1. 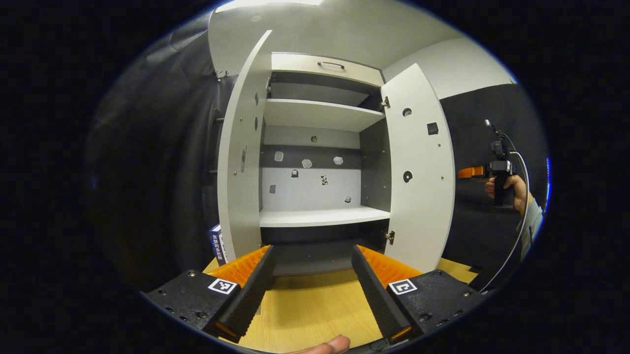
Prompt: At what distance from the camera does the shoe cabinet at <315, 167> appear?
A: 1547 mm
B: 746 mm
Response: B: 746 mm

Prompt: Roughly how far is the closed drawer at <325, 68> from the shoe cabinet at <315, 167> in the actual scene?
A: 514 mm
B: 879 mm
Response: A: 514 mm

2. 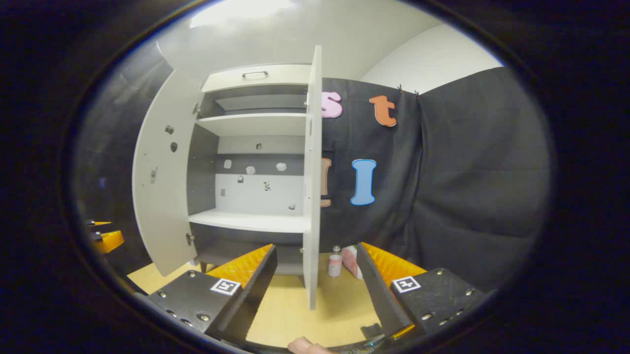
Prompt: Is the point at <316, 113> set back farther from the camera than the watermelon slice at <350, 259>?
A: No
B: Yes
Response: A: No

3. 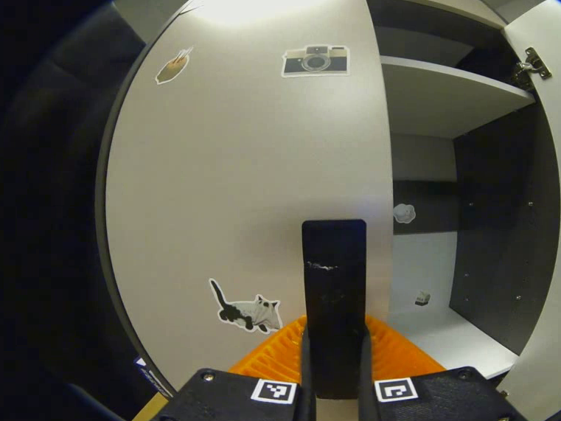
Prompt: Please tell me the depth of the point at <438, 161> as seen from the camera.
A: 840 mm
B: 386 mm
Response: B: 386 mm

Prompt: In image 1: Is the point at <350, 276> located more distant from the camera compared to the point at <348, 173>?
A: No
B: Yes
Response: A: No

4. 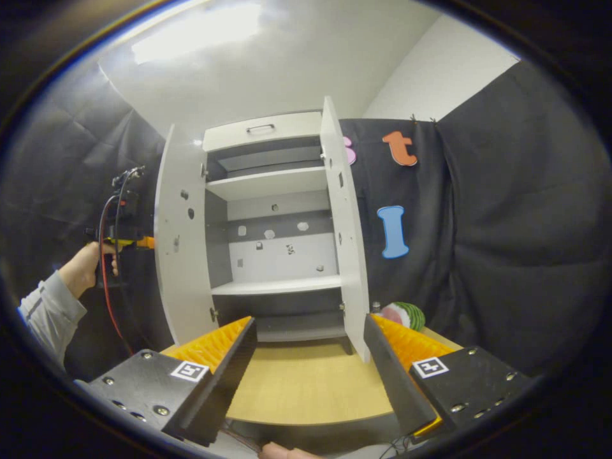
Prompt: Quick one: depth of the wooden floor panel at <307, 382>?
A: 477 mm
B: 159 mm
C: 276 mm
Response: A: 477 mm

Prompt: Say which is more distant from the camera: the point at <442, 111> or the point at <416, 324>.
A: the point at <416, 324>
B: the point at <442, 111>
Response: B: the point at <442, 111>

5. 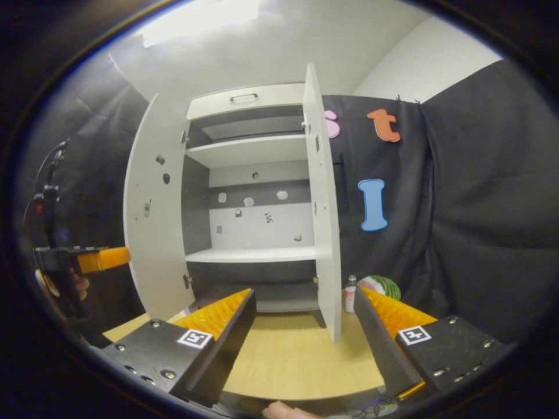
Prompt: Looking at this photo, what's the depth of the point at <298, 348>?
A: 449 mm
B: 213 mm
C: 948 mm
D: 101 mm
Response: A: 449 mm

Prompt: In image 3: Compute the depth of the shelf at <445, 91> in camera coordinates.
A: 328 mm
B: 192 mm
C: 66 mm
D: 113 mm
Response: B: 192 mm

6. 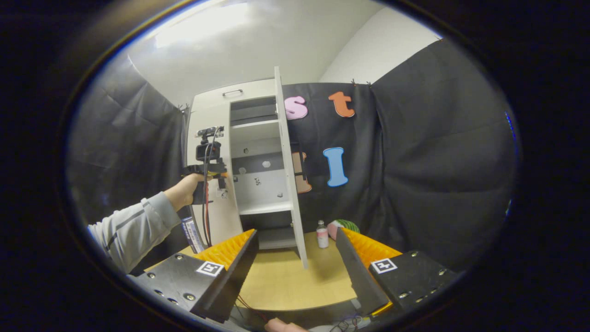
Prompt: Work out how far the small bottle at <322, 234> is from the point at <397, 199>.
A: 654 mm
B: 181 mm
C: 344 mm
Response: A: 654 mm

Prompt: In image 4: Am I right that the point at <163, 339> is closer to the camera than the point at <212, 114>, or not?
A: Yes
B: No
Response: A: Yes

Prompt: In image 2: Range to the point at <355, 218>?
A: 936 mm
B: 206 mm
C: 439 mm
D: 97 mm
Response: A: 936 mm

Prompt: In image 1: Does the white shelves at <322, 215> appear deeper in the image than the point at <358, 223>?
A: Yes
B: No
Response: B: No

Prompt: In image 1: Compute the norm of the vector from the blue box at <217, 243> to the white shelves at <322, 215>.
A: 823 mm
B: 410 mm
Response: B: 410 mm

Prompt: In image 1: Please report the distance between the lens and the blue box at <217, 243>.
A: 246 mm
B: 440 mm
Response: B: 440 mm

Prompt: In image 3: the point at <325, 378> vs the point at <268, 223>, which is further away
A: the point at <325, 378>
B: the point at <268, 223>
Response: B: the point at <268, 223>

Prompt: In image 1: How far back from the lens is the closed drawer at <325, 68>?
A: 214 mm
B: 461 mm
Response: B: 461 mm

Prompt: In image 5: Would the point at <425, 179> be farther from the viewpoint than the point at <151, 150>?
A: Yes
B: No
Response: A: Yes

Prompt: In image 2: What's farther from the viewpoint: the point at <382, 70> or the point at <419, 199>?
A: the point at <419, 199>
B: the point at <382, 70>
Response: B: the point at <382, 70>

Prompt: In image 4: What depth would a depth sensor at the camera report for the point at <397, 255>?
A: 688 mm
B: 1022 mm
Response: B: 1022 mm

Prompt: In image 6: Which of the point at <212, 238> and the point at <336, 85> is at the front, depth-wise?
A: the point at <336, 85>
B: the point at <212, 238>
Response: B: the point at <212, 238>

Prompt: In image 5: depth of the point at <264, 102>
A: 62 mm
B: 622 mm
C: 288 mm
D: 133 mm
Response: B: 622 mm

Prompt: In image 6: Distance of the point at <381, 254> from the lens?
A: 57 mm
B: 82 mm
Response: B: 82 mm

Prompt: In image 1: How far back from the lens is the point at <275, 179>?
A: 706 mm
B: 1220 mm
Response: A: 706 mm

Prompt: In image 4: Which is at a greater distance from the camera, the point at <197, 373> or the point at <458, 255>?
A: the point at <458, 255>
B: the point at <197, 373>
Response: A: the point at <458, 255>

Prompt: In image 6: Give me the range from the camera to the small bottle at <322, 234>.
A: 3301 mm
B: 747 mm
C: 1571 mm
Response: B: 747 mm

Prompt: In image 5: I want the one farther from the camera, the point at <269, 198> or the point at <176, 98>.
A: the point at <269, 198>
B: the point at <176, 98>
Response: A: the point at <269, 198>

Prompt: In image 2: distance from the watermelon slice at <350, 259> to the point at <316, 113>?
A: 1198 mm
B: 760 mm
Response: B: 760 mm

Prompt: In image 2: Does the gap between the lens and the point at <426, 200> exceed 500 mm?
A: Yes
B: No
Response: A: Yes

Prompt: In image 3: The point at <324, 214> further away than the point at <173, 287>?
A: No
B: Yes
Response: A: No

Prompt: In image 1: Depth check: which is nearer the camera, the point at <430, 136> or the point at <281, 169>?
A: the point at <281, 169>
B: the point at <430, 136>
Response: B: the point at <430, 136>

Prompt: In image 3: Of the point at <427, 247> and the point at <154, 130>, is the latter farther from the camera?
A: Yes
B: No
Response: B: No

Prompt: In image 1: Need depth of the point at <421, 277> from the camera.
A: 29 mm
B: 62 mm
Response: B: 62 mm

